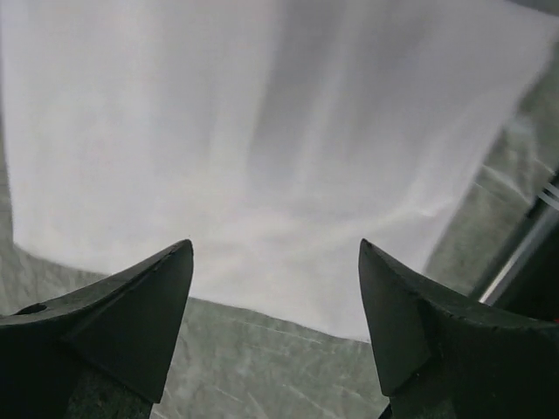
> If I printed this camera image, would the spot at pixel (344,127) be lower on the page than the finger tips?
no
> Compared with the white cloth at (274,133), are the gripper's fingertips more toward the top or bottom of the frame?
bottom
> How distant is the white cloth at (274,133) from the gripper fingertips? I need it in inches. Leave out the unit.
3.5
